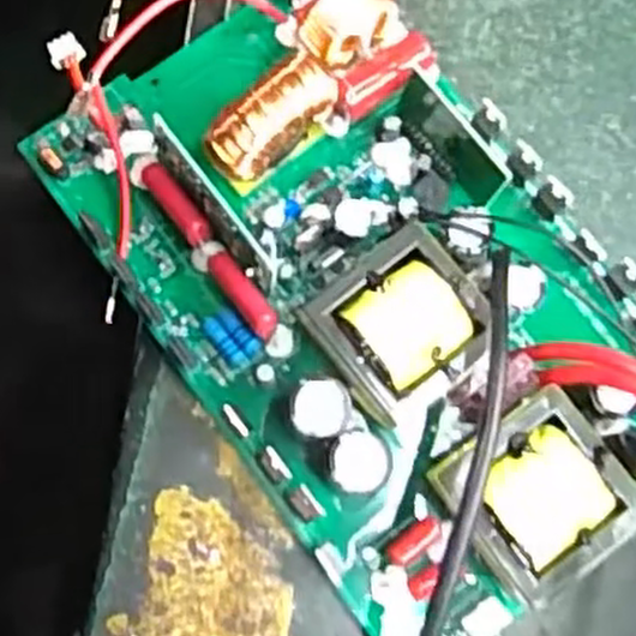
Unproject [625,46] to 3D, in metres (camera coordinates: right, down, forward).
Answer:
(0.106, -0.095, 0.326)

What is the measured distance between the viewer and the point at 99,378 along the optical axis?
0.405 metres

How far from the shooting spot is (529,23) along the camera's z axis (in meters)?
0.325

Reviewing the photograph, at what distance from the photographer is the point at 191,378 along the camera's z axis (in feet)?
0.967

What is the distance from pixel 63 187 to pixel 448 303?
13.0 centimetres

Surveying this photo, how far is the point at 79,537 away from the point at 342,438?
0.753ft

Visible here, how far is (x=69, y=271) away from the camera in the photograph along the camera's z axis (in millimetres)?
381

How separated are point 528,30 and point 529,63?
0.040 feet

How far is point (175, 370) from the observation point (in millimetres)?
297

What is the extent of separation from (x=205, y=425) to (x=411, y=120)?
11.9 centimetres

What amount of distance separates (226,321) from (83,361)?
130mm

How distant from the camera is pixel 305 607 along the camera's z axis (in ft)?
0.943

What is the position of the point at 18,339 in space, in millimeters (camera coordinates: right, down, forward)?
(-127, 8, 393)

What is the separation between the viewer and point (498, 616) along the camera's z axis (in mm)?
284

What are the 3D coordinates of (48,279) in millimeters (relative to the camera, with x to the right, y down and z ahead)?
(-111, -16, 381)

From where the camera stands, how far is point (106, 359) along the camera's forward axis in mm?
402

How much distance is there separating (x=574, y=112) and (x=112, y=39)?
156 millimetres

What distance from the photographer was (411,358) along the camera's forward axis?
10.54 inches
